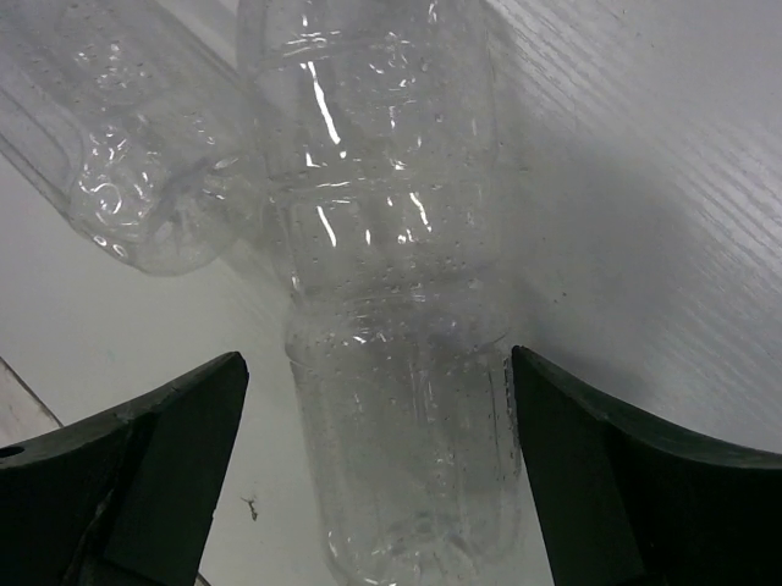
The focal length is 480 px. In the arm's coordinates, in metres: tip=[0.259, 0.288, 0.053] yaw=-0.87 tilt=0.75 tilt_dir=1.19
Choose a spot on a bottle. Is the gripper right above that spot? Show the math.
Bottle: at (124, 116)
Spot straight below the gripper: (382, 354)
Gap right in the picture ≈ -0.068 m
Gap up in the picture ≈ 0.073 m
Picture right, in the arm's axes = (cos(yaw), sin(yaw)) = (cos(-0.87), sin(-0.87)) = (0.645, -0.764)
Picture up, in the arm's axes = (-sin(yaw), cos(yaw)) = (0.764, 0.645)
Move = gap right × picture right + gap up × picture up = -0.068 × (0.645, -0.764) + 0.073 × (0.764, 0.645) = (0.012, 0.099) m
Goal = tip + move = (0.259, 0.288) + (0.012, 0.099) = (0.271, 0.387) m
Distance to move = √(0.012² + 0.099²) = 0.100 m
Lined up (within 0.02 m)? 0.100 ≥ 0.02, so no
